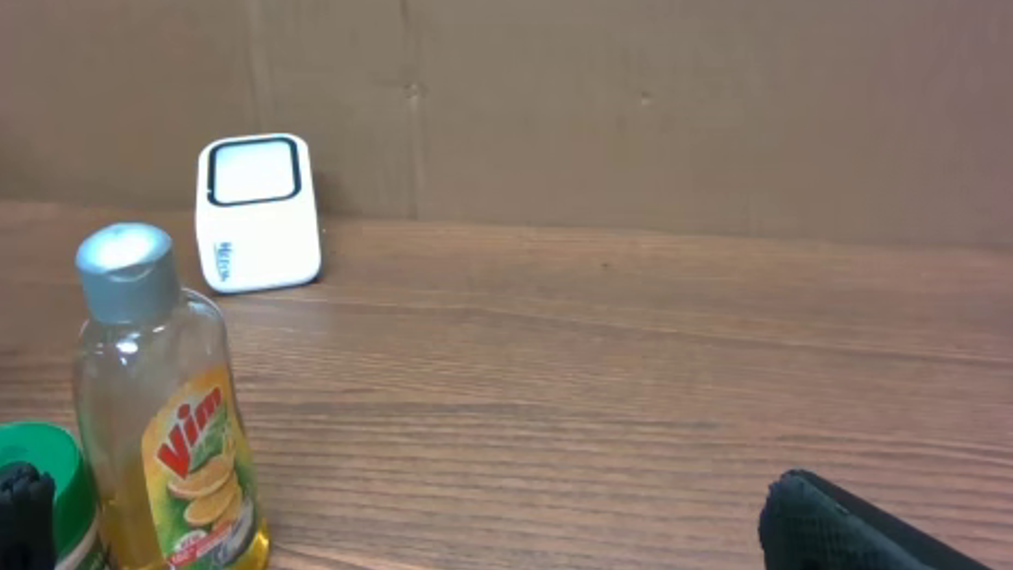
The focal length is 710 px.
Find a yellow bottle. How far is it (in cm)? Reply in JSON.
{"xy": [162, 433], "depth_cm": 24.8}
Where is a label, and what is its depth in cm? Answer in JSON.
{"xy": [197, 461], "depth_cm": 26.0}
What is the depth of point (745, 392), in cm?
40.9
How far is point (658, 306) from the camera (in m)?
0.500
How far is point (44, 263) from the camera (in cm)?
61.1
